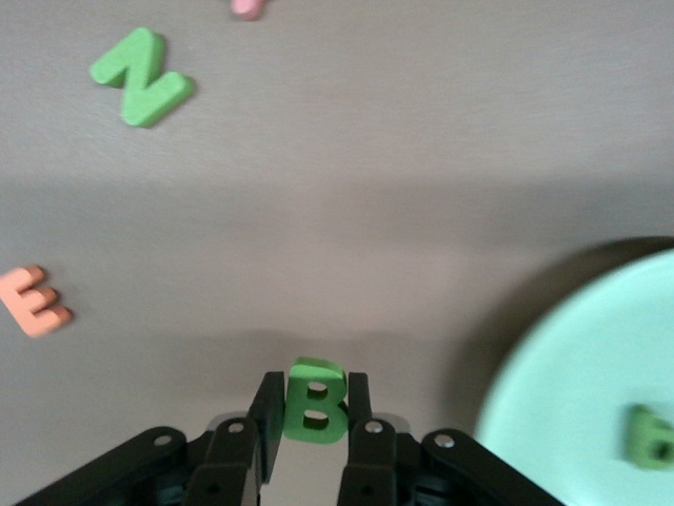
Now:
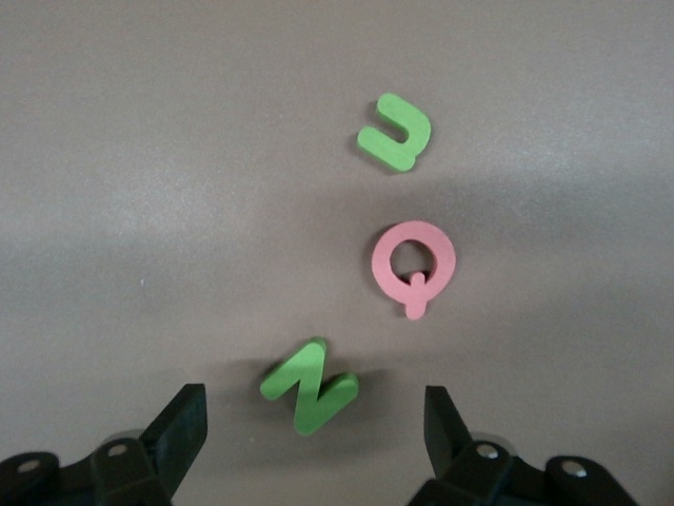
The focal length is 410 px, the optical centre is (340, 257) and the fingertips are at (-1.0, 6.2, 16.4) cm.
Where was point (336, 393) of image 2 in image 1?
[164, 82]
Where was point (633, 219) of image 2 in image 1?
out of view
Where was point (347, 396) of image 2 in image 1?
[174, 86]
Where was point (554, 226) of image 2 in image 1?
out of view
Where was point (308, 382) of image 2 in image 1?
[136, 70]
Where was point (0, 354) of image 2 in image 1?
out of view
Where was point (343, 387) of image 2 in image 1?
[169, 77]
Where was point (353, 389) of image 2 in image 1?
[180, 79]
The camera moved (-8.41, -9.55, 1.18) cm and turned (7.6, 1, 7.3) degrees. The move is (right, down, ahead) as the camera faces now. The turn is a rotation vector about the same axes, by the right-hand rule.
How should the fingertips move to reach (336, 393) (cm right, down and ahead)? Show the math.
In image 1: (164, 82)
Lens distortion: small
With the camera's turn undone = (164, 82) rotated by (-7.6, -1, -7.3) degrees = (146, 165)
Shift in y = 165 − 393 = -228 px
Pixels from centre = 165 − 257 = -92 px
Depth = (focal length × move down − pixels from centre × move ahead) ÷ shift = (410 × (-9.55) − (-92) × 1.18) ÷ (-228) = (-3915.5 − (-108.56)) ÷ (-228) = -3806.94 ÷ (-228) = 16.7 cm
Right of the camera = (x − centre x) × depth ÷ focal length = (336 − 340) × 16.7 ÷ 410 = -0.2 cm
Down from the camera = (y − centre y) × depth ÷ focal length = (393 − 257) × 16.7 ÷ 410 = 5.5 cm
Offset = (right, down, depth) − fingertips = (-0.2, 5.5, 16.7) − (-1.0, 6.2, 16.4) = (0.8, -0.7, 0.3) cm
Between the fingers? yes
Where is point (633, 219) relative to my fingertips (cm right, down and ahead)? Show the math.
In image 1: out of view, so can't triangulate
Estimated depth ≈ 16.6 cm
Right of the camera = (x − centre x) × depth ÷ focal length = (633 − 340) × 16.6 ÷ 410 = 11.9 cm
Down from the camera = (y − centre y) × depth ÷ focal length = (219 − 257) × 16.6 ÷ 410 = -1.5 cm
Offset = (right, down, depth) − fingertips = (11.9, -1.5, 16.6) − (-1.0, 6.2, 16.4) = (12.9, -7.7, 0.2) cm
Between the fingers? no
